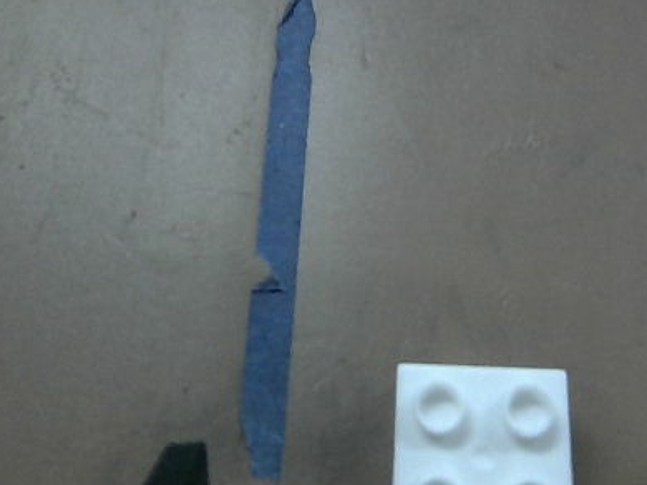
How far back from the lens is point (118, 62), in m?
0.200 m
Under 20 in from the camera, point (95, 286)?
yes
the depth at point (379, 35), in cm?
19.3 cm
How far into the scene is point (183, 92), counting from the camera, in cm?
19.5 cm
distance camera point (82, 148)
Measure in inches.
7.6 in
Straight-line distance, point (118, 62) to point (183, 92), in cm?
2.0 cm
